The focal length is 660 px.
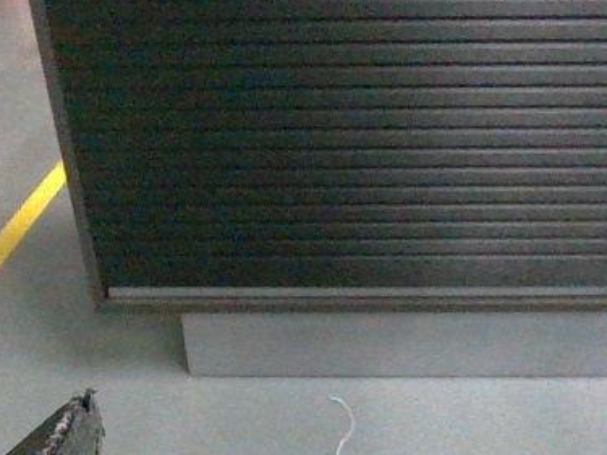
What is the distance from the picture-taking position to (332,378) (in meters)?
0.934

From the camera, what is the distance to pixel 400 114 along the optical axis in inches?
26.99

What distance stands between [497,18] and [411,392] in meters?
0.506

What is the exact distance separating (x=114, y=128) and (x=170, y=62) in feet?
0.339

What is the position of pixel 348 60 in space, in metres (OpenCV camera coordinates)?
(0.046, -0.169, 0.674)

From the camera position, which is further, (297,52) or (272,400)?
(272,400)

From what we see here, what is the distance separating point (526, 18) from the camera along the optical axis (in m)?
0.657

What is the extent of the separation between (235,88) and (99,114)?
15.4 centimetres

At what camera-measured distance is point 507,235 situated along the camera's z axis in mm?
750

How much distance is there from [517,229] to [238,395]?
44.2 centimetres

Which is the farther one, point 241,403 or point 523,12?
point 241,403

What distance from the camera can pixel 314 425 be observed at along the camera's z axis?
0.857 metres

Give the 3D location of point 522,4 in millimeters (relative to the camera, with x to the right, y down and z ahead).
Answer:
(215, -220, 652)

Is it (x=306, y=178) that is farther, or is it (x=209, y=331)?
(x=209, y=331)

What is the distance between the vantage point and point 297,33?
2.170 ft

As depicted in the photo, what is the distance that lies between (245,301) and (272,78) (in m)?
0.286

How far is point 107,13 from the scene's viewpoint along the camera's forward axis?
662mm

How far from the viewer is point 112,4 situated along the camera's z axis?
0.658 m

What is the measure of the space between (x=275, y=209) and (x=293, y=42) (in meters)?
0.190

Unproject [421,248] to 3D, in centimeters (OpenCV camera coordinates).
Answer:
(13.8, 2.5, 76.3)

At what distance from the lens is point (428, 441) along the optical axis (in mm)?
829
